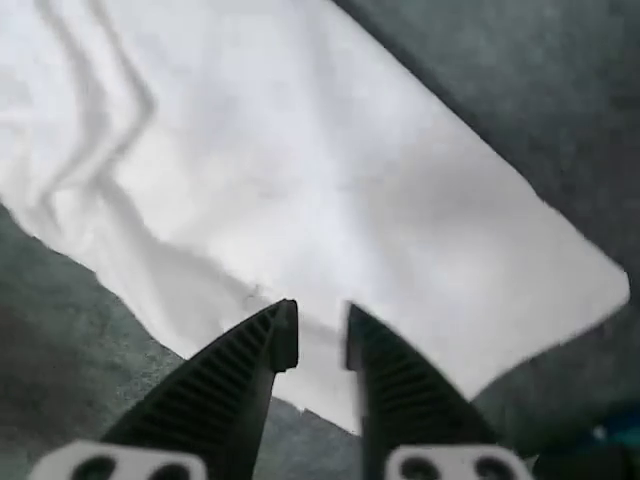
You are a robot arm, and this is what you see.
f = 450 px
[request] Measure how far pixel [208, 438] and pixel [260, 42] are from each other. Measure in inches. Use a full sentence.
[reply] The 3D distance between pixel [208, 438] and pixel [260, 42] comes to 4.8 inches.
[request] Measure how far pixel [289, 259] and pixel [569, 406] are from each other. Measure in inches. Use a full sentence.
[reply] The 3D distance between pixel [289, 259] and pixel [569, 406] comes to 6.0 inches.
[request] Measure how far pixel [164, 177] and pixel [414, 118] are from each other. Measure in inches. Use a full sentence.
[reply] The 3D distance between pixel [164, 177] and pixel [414, 118] comes to 3.7 inches.
